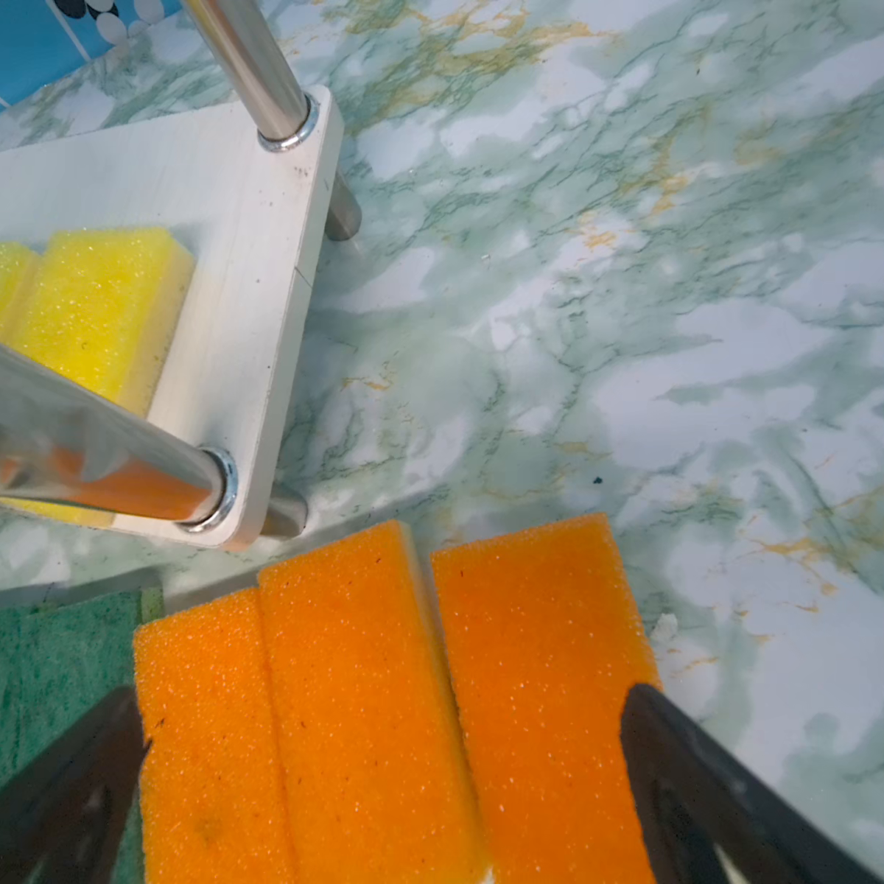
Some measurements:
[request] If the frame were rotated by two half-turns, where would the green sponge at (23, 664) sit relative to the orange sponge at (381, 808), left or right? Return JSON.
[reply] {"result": "left"}
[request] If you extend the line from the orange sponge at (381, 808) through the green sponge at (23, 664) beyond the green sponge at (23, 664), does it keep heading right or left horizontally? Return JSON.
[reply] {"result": "left"}
